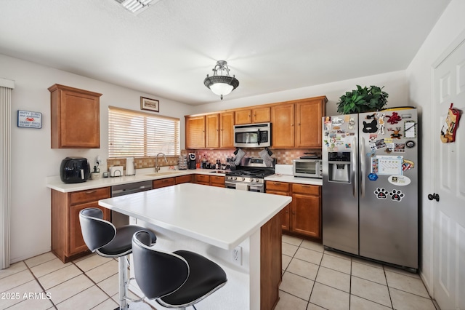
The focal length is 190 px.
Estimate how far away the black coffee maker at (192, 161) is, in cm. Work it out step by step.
Opposite edges: (192, 152), (192, 169)
Physical size ≈ 41.2 cm
Size in pixels = 169 - 152 = 17 px
Distance = focal length * physical size / size in pixels = 190 * 41.2 / 17 = 460.5 cm
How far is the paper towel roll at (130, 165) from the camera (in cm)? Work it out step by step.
Opposite edges: (129, 157), (130, 175)
Physical size ≈ 34.4 cm
Size in pixels = sqrt((130 - 129)^2 + (175 - 157)^2) = 18 px
Distance = focal length * physical size / size in pixels = 190 * 34.4 / 18 = 363.1 cm
